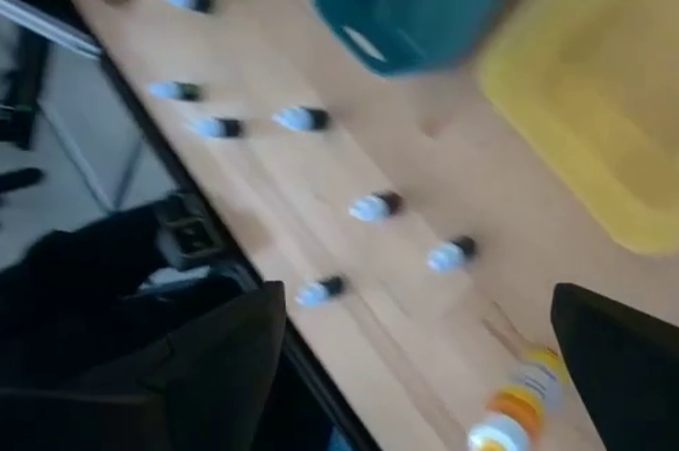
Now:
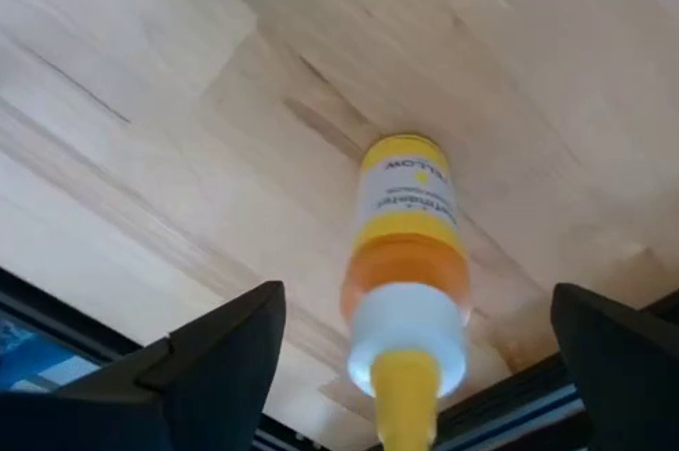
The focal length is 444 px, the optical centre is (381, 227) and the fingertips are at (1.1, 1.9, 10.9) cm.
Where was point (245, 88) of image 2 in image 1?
[463, 311]
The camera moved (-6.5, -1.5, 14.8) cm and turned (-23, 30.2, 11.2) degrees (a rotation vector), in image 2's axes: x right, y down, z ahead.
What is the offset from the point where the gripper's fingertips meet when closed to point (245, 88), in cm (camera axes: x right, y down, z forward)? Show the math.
Same point in image 1: (463, 311)
Lens distortion: small
With the camera's turn undone = (463, 311) rotated by (23, -30.2, -11.2) degrees = (217, 133)
Disparity in y = 133 - 88 = 45 px
Pixels from centre = 133 - 227 = -94 px
Depth = (focal length * move down - pixels from centre * move ahead) / disparity = (444 * (-1.5) - (-94) * 14.8) / 45 = (-666 - (-1391.2)) / 45 = 725.2 / 45 = 16.1 cm
Right of the camera = (x - centre x) * depth / focal length = (245 - 381) * 16.1 / 444 = -4.9 cm
Down from the camera = (y - centre y) * depth / focal length = (88 - 227) * 16.1 / 444 = -5.0 cm
From the fingertips = (right, down, depth) - fingertips = (-4.9, -5.0, 16.1) - (1.1, 1.9, 10.9) = (-6.0, -6.9, 5.2) cm
Between the fingers? no
